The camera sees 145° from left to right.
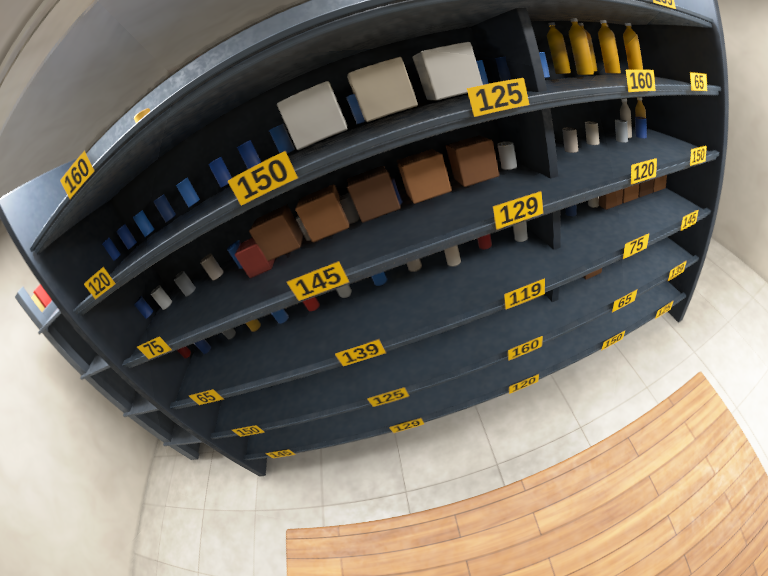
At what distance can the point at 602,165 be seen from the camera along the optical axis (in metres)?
1.136

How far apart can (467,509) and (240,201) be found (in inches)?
49.59

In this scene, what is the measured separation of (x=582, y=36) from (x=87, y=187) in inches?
85.65

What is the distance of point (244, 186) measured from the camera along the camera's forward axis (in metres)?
0.806

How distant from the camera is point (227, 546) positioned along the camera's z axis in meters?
1.507

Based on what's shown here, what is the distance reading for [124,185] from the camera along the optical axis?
125.6 cm

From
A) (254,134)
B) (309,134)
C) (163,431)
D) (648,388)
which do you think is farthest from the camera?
(163,431)

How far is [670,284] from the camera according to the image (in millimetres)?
1677

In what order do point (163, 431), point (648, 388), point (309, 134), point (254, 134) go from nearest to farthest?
point (309, 134) < point (254, 134) < point (648, 388) < point (163, 431)

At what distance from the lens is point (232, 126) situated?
127.5 cm

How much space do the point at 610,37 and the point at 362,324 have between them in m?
1.993

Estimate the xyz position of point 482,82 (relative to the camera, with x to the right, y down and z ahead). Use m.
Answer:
(0.437, -0.911, 1.086)

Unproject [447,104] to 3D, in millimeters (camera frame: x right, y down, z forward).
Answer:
(282, -814, 1161)

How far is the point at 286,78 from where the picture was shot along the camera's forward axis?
3.640 feet

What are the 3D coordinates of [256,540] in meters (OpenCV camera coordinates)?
(-0.929, 1.840, 1.537)

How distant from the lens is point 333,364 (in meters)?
1.303

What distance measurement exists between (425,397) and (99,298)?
1922mm

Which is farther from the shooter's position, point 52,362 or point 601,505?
point 52,362

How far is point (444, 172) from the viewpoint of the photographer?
3.975 feet

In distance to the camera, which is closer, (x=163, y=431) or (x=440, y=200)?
(x=440, y=200)

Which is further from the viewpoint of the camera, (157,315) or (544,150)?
(157,315)

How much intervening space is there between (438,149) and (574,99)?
831mm

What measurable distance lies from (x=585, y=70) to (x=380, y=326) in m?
1.636
